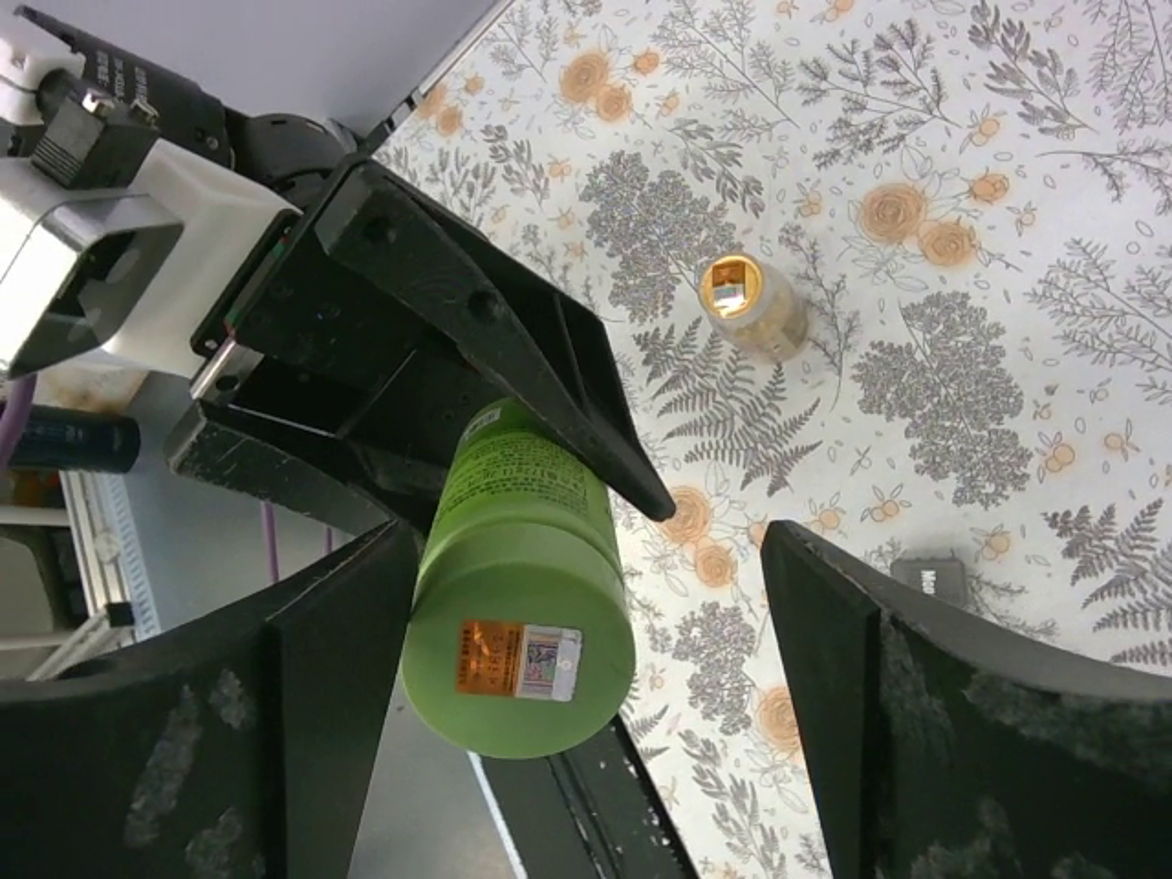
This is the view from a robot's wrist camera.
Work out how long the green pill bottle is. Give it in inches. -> Around 3.1 inches
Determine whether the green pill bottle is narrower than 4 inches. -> Yep
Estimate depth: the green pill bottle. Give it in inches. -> Around 5.9 inches
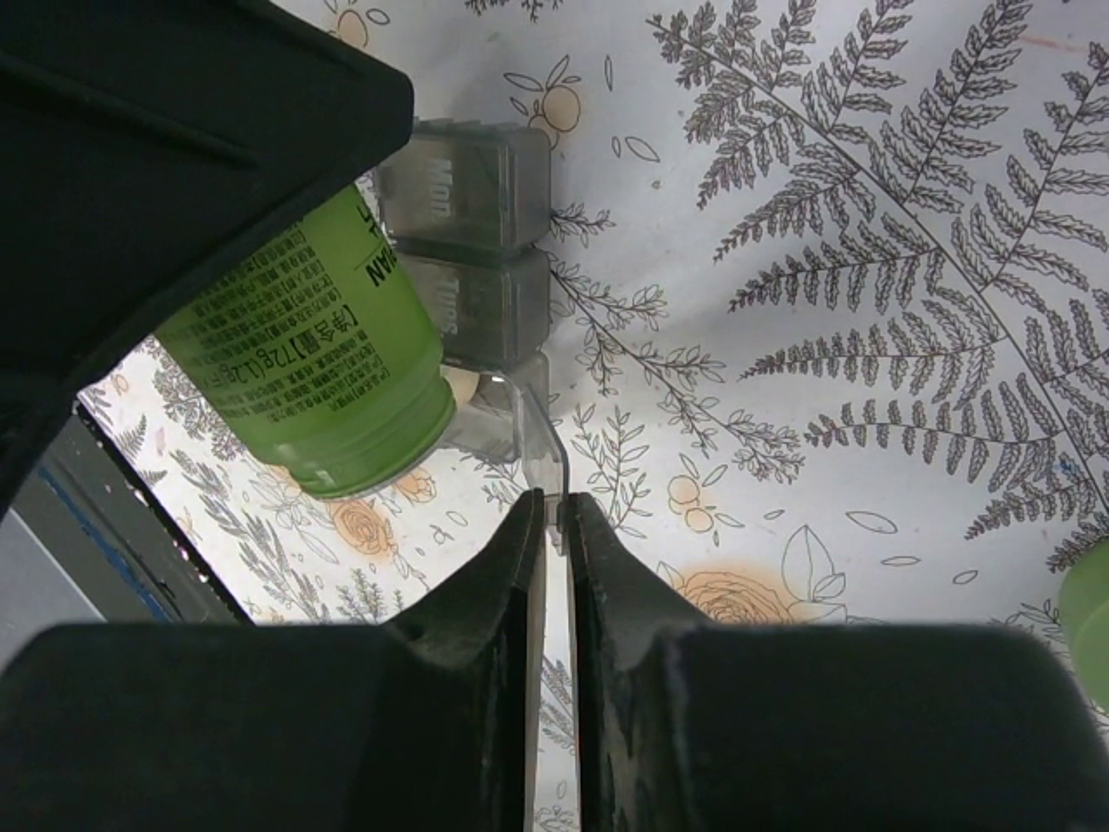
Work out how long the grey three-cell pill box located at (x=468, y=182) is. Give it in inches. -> Around 1.6 inches
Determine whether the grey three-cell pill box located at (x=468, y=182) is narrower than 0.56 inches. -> Nope
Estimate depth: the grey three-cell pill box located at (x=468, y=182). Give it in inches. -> Around 6.0 inches
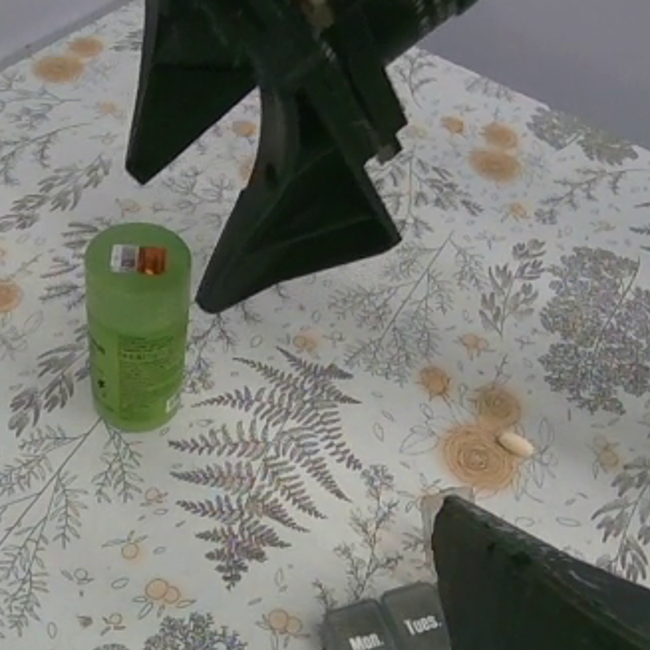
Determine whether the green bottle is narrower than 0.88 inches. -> Nope
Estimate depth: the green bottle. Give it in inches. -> Around 13.9 inches
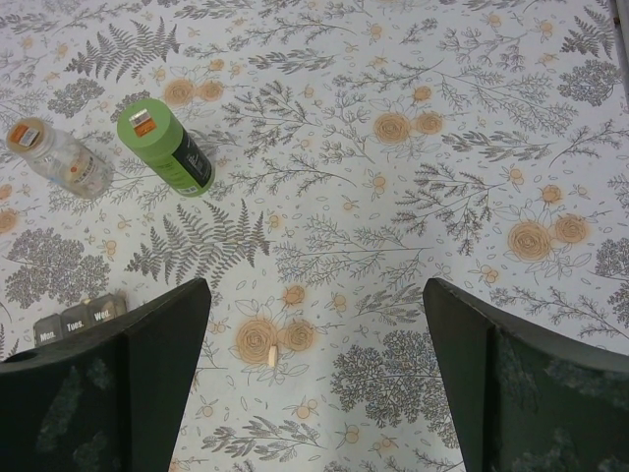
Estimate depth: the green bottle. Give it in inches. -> Around 12.9 inches
